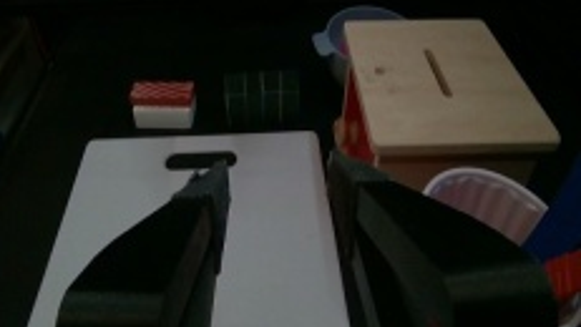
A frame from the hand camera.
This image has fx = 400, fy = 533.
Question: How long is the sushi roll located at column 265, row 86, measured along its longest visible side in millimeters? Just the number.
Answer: 86

